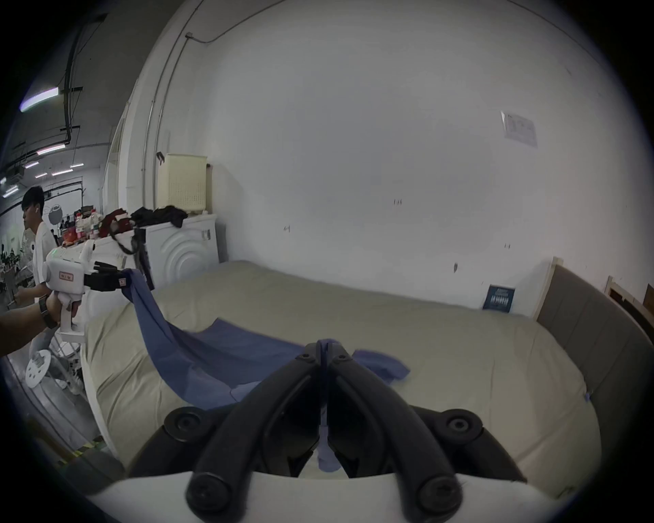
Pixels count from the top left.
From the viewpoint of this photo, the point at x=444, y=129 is 67.5 cm away.
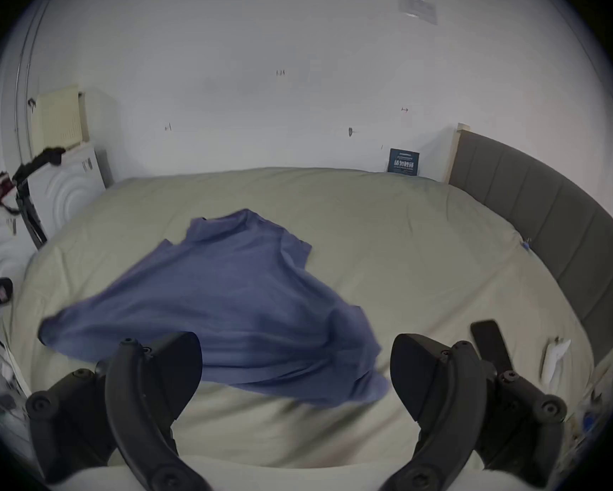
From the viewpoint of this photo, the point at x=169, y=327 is 24.7 cm away.
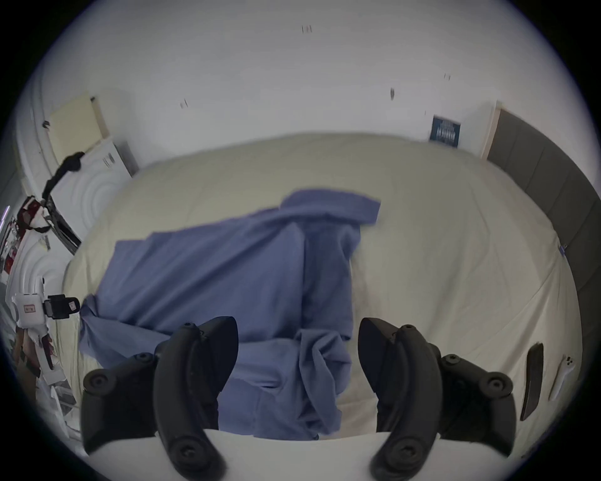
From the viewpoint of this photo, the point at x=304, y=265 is 22.7 cm away.
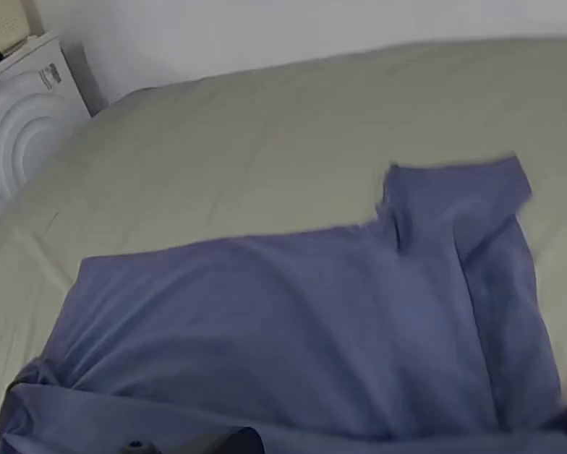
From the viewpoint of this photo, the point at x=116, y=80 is 146.5 cm away.
